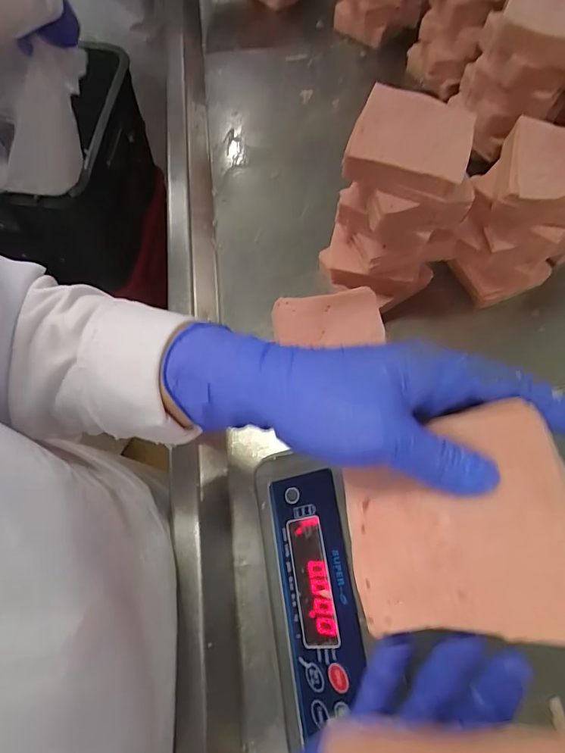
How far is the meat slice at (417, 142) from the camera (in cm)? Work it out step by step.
Edges: (353, 128), (468, 164)
Physical size ~ 10.0 cm
Size in the image = sqrt((468 - 353)**2 + (164 - 128)**2) = 121 px
Focal length ~ 460 px
Depth = focal length * physical size / size in the image = 460 * 10.0 / 121 = 38.0 cm
